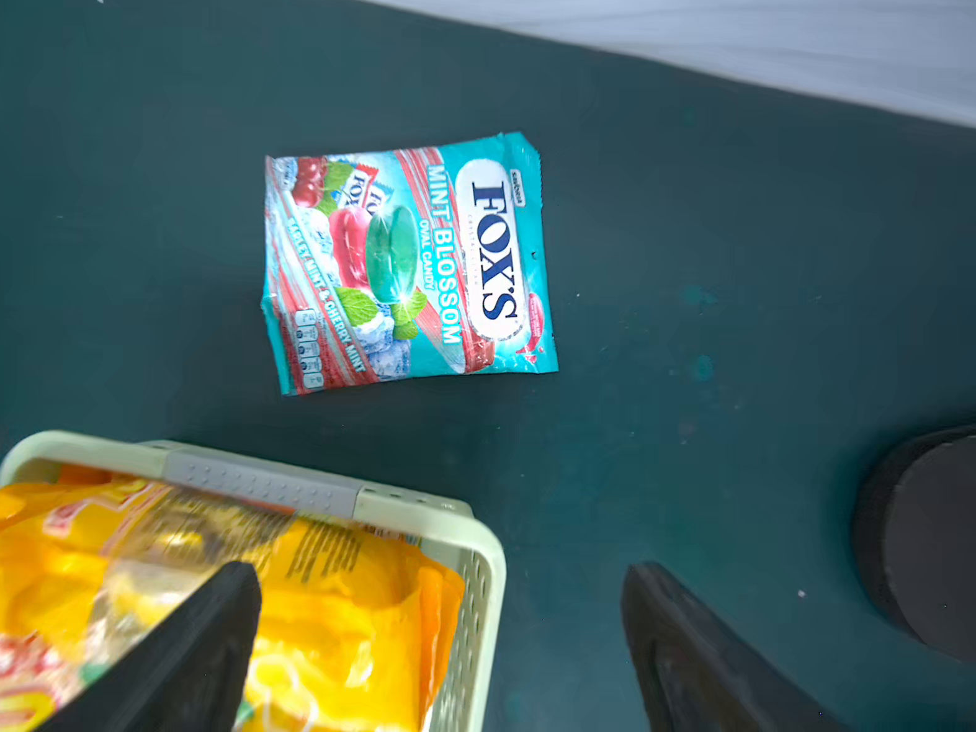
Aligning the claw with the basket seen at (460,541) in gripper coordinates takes 10 mm to the right and 53 mm down.
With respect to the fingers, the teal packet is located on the left.
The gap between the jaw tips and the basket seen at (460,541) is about 79 mm.
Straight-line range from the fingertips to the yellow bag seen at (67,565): 135 mm.
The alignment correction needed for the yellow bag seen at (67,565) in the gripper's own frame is 126 mm to the left and 37 mm down.
